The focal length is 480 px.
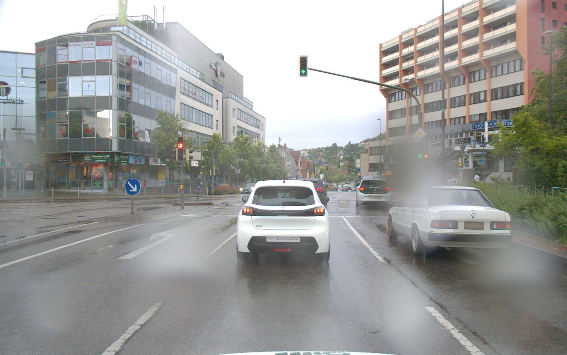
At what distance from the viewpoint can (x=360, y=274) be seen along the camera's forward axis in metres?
7.49

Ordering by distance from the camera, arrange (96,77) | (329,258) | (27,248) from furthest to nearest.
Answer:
1. (96,77)
2. (27,248)
3. (329,258)

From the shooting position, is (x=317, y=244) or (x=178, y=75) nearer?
(x=317, y=244)

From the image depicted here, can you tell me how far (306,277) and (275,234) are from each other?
84 centimetres

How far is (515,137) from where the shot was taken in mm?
26053

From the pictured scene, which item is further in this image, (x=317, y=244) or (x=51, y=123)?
(x=51, y=123)

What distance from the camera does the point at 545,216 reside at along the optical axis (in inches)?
431

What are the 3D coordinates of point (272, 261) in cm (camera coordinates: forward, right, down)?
(786, -27, 136)

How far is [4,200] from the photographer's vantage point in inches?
1259

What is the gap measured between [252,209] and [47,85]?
53212 millimetres

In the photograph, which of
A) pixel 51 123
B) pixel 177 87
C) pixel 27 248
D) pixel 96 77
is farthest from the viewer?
pixel 177 87

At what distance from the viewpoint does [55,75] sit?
5255cm

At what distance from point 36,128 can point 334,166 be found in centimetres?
6442

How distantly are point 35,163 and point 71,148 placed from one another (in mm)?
14264

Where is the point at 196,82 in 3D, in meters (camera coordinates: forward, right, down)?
(76.77, -14.71, -14.19)

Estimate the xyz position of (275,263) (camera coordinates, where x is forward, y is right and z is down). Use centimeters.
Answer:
(786, -20, 139)

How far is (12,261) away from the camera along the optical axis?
817 cm

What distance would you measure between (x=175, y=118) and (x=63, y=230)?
46.7 meters

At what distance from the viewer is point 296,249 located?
7874 millimetres

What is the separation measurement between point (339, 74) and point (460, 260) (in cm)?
1611

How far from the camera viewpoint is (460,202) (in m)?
8.71

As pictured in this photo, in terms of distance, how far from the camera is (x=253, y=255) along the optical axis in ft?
27.2

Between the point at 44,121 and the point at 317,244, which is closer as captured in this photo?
the point at 317,244
